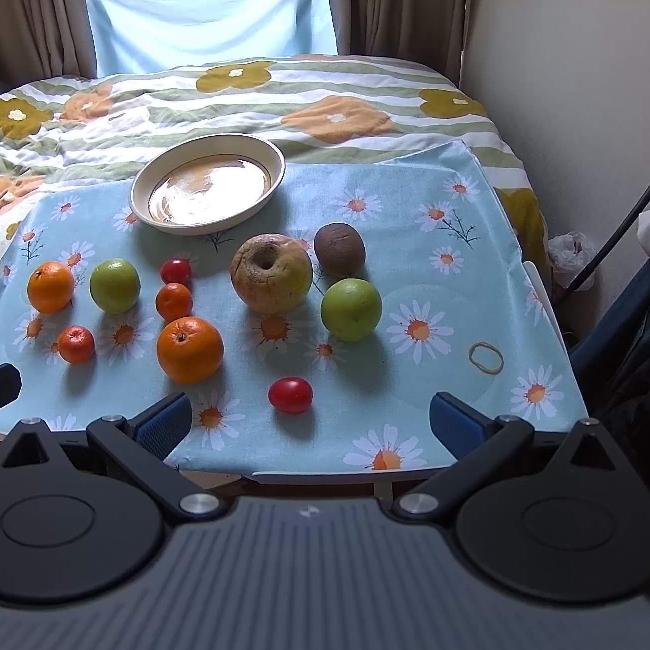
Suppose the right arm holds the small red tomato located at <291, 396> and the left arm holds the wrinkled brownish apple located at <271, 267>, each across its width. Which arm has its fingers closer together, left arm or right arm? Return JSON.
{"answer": "right arm"}

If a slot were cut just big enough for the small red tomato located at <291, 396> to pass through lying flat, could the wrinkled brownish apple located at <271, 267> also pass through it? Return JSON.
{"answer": "no"}

